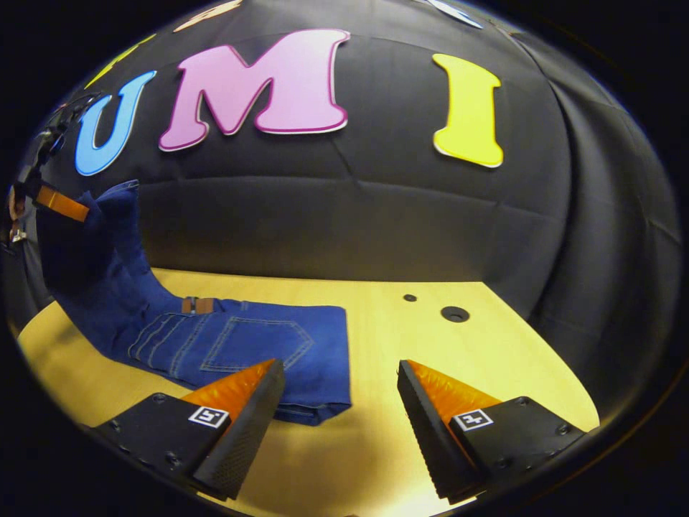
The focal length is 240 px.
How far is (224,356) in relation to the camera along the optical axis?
0.733ft

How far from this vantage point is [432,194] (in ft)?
1.256

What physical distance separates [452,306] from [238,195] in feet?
1.529

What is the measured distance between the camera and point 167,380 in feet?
0.573

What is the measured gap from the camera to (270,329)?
0.948 feet

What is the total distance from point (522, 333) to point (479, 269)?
0.213 m

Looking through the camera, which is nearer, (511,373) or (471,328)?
(511,373)

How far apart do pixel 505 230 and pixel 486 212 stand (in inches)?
2.98

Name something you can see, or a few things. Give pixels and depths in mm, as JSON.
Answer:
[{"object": "table", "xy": [451, 359], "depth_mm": 262}]

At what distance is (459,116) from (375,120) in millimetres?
159

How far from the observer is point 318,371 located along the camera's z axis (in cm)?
21.4

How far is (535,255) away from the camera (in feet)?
1.418

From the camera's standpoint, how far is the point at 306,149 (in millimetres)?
340

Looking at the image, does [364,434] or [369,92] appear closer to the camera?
[364,434]

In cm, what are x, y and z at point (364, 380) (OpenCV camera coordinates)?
(2.4, 16.2, 23.5)

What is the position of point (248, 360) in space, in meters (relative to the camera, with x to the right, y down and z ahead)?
(-0.110, 0.132, 0.225)

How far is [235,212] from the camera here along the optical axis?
0.400 metres
